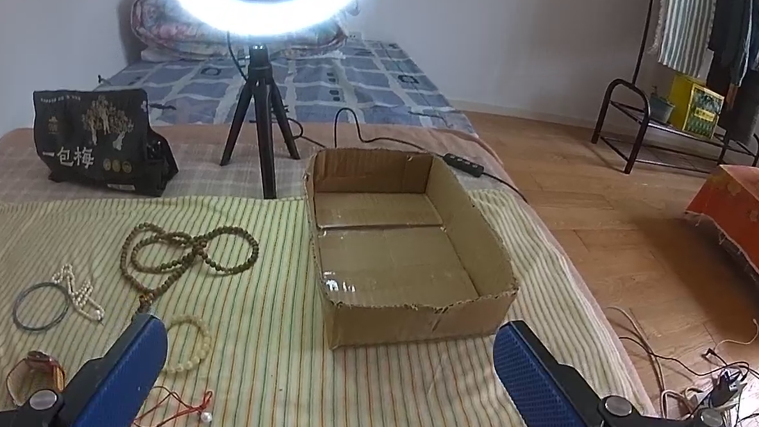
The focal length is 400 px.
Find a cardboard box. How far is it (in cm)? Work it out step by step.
Pixel: (411, 265)
Edge pixels: (314, 250), (496, 234)
Span in pixels = sqrt((496 - 314)^2 + (250 - 234)^2) = 183 px
Real span: about 19.2 cm
Depth = focal length * real span / span in pixels = 400 * 19.2 / 183 = 42.0 cm
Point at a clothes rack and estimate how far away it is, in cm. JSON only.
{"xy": [638, 114], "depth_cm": 142.6}
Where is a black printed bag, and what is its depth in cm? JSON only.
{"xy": [97, 137], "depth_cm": 48.1}
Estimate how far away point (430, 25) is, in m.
1.656
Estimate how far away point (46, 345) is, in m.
0.286
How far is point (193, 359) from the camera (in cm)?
29.7
